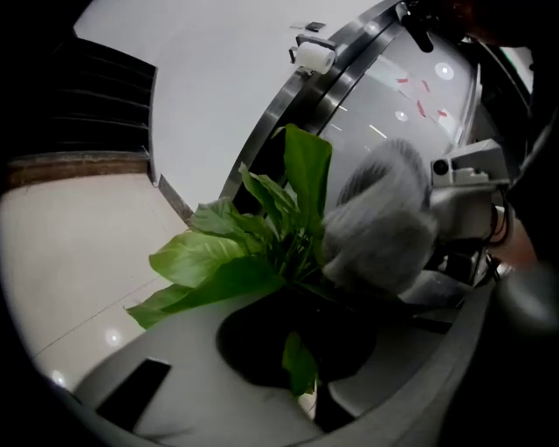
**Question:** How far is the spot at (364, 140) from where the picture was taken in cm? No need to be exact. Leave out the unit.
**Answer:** 50

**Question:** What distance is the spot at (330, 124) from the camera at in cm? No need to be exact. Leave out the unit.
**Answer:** 52

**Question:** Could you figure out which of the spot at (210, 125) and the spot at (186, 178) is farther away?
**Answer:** spot at (186, 178)

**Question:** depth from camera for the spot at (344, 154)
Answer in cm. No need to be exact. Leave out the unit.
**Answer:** 54

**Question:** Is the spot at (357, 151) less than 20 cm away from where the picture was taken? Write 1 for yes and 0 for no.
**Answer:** 0

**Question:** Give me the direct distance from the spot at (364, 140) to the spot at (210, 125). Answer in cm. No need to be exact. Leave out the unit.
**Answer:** 72

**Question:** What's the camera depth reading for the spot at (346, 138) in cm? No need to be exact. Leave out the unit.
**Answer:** 52

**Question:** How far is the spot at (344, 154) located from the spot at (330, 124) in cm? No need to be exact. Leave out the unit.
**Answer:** 16

